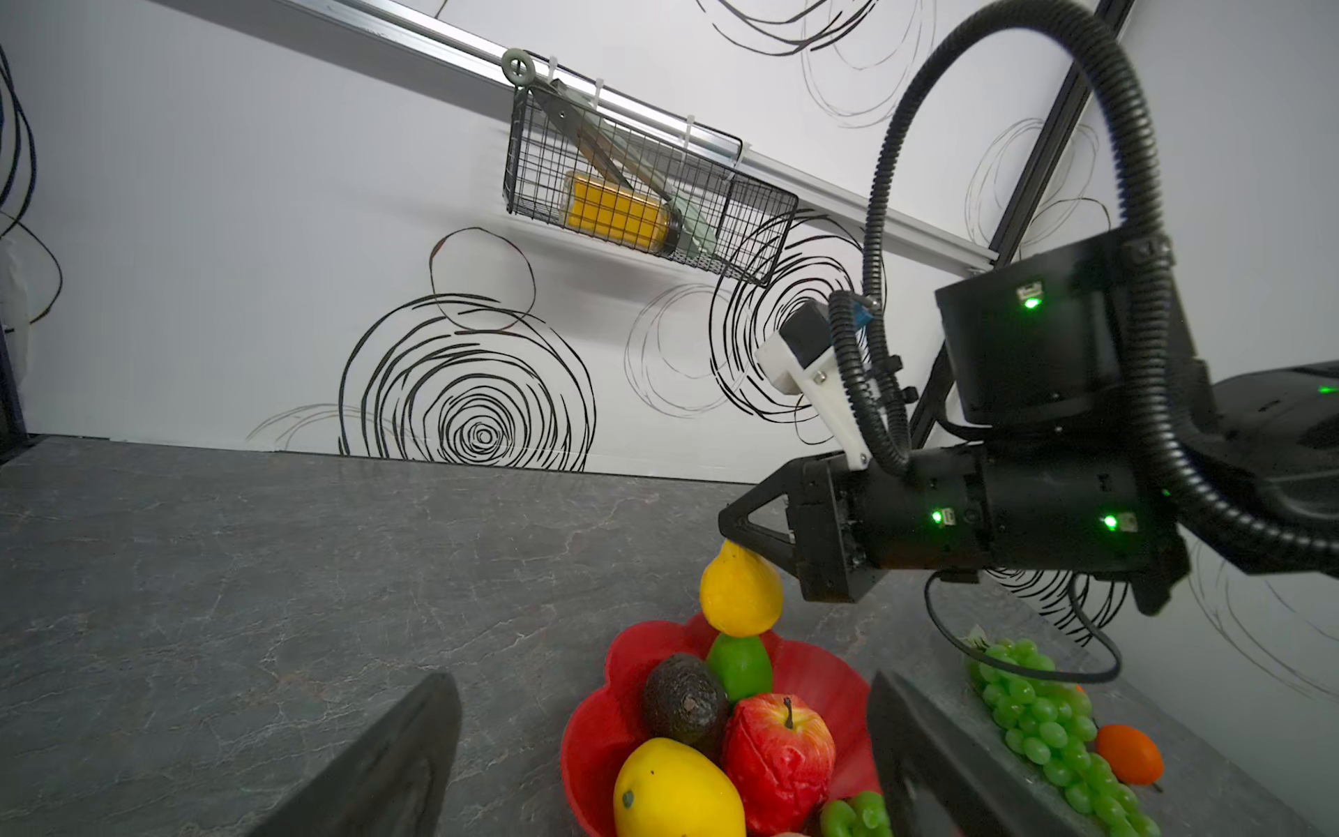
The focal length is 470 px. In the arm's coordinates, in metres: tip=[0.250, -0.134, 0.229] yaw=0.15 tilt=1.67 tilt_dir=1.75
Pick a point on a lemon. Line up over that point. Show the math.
Lemon: at (740, 594)
Going straight down, the gripper lands: below the image
Gap right in the image ≈ 0.083 m
Gap up in the image ≈ 0.177 m
Image right, in the arm's axes = (cos(yaw), sin(yaw)) = (cos(0.15), sin(0.15)) = (0.989, 0.149)
Image up, in the arm's axes = (-sin(yaw), cos(yaw)) = (-0.149, 0.989)
Move = gap right * image right + gap up * image up = 0.083 * (0.989, 0.149) + 0.177 * (-0.149, 0.989) = (0.056, 0.187) m
Goal = tip + move = (0.250, -0.134) + (0.056, 0.187) = (0.306, 0.053) m
Distance to move = sqrt(0.056^2 + 0.187^2) = 0.195 m
Lined up before moving (within 0.02 m)? 0.195 >= 0.02, so no
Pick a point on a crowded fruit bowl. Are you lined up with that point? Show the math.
Crowded fruit bowl: at (629, 646)
Going straight down, the gripper lands: below the image
Gap right in the image ≈ 0.028 m
Gap up in the image ≈ 0.200 m
Image right, in the arm's axes = (cos(yaw), sin(yaw)) = (cos(0.15), sin(0.15)) = (0.989, 0.149)
Image up, in the arm's axes = (-sin(yaw), cos(yaw)) = (-0.149, 0.989)
Move = gap right * image right + gap up * image up = 0.028 * (0.989, 0.149) + 0.200 * (-0.149, 0.989) = (-0.002, 0.202) m
Goal = tip + move = (0.250, -0.134) + (-0.002, 0.202) = (0.248, 0.068) m
Distance to move = sqrt((-0.002)^2 + 0.202^2) = 0.202 m
Lined up (within 0.02 m)? 0.202 >= 0.02, so no
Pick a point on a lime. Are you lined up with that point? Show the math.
Lime: at (740, 664)
Going straight down, the gripper lands: below the image
Gap right in the image ≈ 0.108 m
Gap up in the image ≈ 0.190 m
Image right, in the arm's axes = (cos(yaw), sin(yaw)) = (cos(0.15), sin(0.15)) = (0.989, 0.149)
Image up, in the arm's axes = (-sin(yaw), cos(yaw)) = (-0.149, 0.989)
Move = gap right * image right + gap up * image up = 0.108 * (0.989, 0.149) + 0.190 * (-0.149, 0.989) = (0.079, 0.204) m
Goal = tip + move = (0.250, -0.134) + (0.079, 0.204) = (0.329, 0.070) m
Distance to move = sqrt(0.079^2 + 0.204^2) = 0.219 m
Lined up (within 0.02 m)? 0.219 >= 0.02, so no
